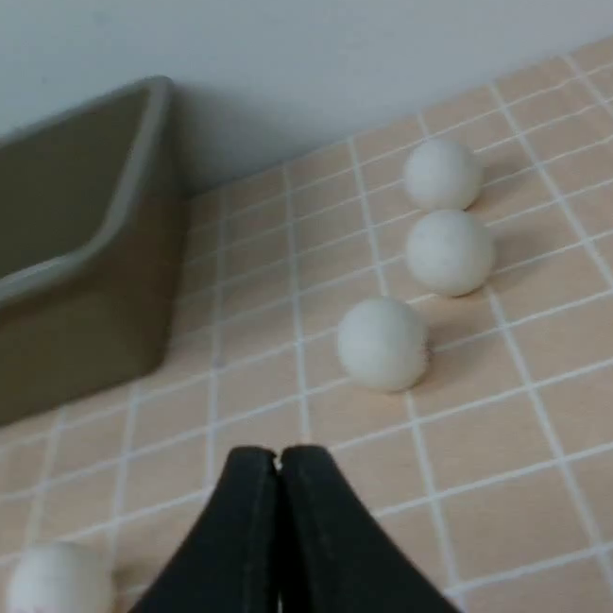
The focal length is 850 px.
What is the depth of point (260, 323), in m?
0.458
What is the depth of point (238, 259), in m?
0.522
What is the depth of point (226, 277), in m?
0.512
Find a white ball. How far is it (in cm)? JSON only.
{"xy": [448, 247], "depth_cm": 38.3}
